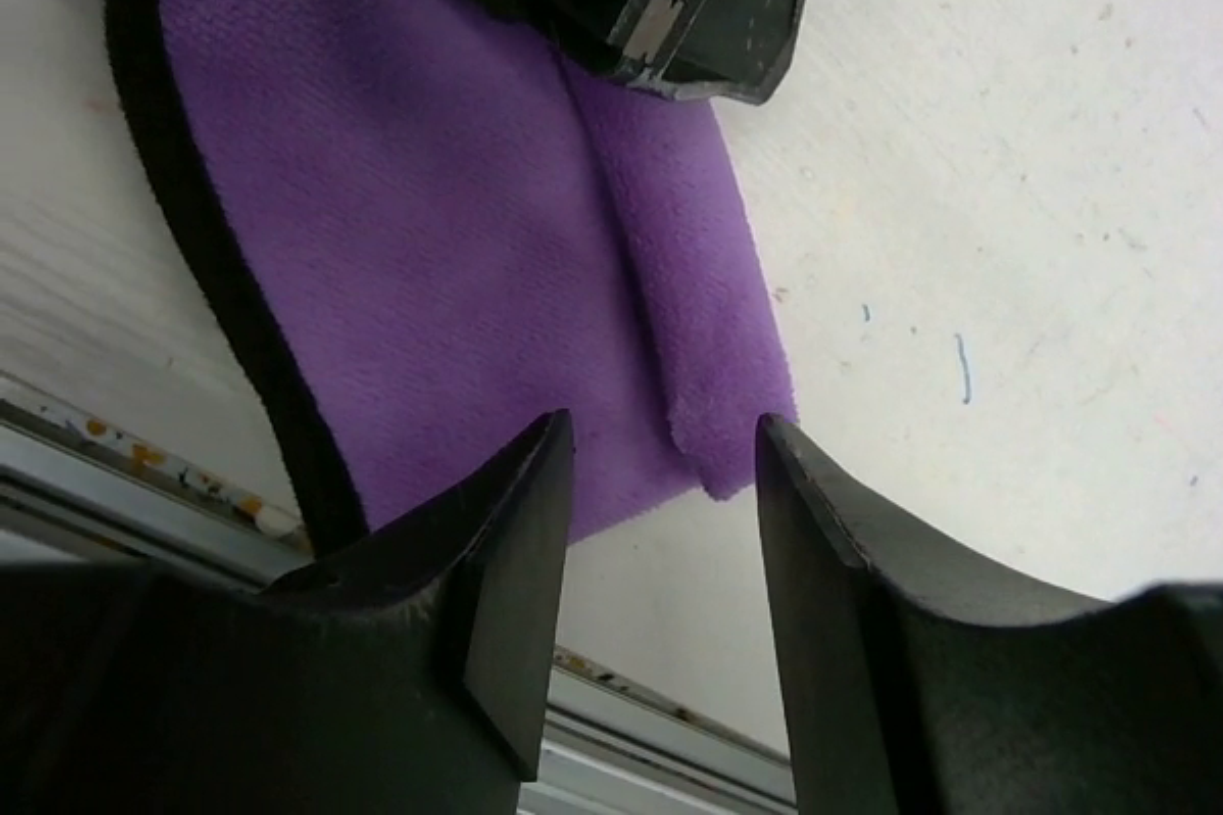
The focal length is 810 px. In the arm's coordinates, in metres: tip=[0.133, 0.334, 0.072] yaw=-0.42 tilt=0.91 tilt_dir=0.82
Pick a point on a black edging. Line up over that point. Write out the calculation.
Black edging: at (133, 29)
Spot straight below the gripper: (585, 404)
Error right in the picture ≈ -0.091 m
Error up in the picture ≈ 0.076 m
Picture right, in the arm's axes = (cos(yaw), sin(yaw)) = (cos(-0.42), sin(-0.42)) = (0.913, -0.408)
Picture up, in the arm's axes = (-sin(yaw), cos(yaw)) = (0.408, 0.913)
Move = error right · picture right + error up · picture up = -0.091 · (0.913, -0.408) + 0.076 · (0.408, 0.913) = (-0.052, 0.107) m
Target = tip + move = (0.133, 0.334) + (-0.052, 0.107) = (0.081, 0.441) m
Distance to move = √((-0.052)² + 0.107²) = 0.119 m
Lined up already (within 0.02 m)? 0.119 ≥ 0.02, so no
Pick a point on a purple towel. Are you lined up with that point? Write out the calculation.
Purple towel: at (493, 237)
Spot straight below the gripper: (585, 404)
Error right in the picture ≈ -0.023 m
Error up in the picture ≈ 0.040 m
Picture right, in the arm's axes = (cos(yaw), sin(yaw)) = (cos(-0.42), sin(-0.42)) = (0.913, -0.408)
Picture up, in the arm's axes = (-sin(yaw), cos(yaw)) = (0.408, 0.913)
Move = error right · picture right + error up · picture up = -0.023 · (0.913, -0.408) + 0.040 · (0.408, 0.913) = (-0.005, 0.046) m
Target = tip + move = (0.133, 0.334) + (-0.005, 0.046) = (0.128, 0.380) m
Distance to move = √((-0.005)² + 0.046²) = 0.046 m
Lined up (within 0.02 m)? 0.046 ≥ 0.02, so no
